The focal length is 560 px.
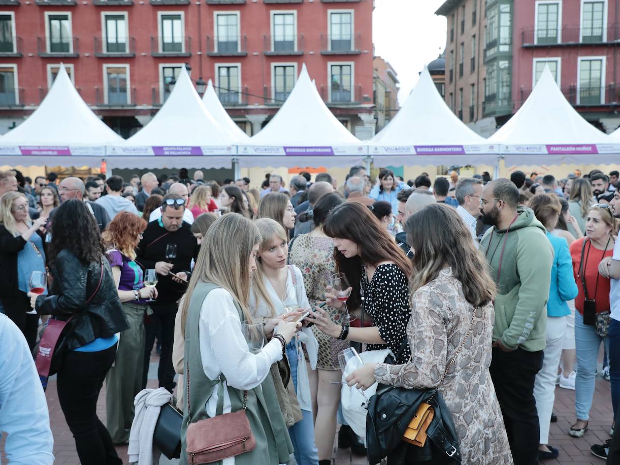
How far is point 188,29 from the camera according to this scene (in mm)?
34501

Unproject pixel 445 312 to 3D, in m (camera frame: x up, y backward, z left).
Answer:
(-0.37, -2.57, -0.62)

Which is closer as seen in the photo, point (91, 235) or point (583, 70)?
point (91, 235)

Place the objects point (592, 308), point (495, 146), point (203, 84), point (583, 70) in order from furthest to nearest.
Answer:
point (583, 70), point (203, 84), point (495, 146), point (592, 308)

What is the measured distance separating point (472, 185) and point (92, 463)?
169 inches

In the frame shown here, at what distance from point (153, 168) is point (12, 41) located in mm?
26019

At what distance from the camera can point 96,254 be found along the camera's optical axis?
3.61 meters

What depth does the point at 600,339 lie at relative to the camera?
15.4 ft

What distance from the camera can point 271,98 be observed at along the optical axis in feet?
112

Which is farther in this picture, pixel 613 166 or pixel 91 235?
pixel 613 166

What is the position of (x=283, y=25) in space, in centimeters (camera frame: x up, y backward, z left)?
(1277, -3449, 165)

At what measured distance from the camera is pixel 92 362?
3533 millimetres

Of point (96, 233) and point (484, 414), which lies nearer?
point (484, 414)

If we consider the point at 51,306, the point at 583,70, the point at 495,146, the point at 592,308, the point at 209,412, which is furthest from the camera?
the point at 583,70

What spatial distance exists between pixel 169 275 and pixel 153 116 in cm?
3178

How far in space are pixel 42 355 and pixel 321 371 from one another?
5.97 feet

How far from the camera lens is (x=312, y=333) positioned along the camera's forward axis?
12.3 ft

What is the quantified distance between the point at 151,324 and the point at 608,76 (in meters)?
35.9

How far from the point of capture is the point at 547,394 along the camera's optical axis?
4259 millimetres

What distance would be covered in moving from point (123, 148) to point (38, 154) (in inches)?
91.7

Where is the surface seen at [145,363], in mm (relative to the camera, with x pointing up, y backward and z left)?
(-1216, -5226, 1529)

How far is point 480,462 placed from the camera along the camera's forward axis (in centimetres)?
267

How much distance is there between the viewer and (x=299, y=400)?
356 centimetres
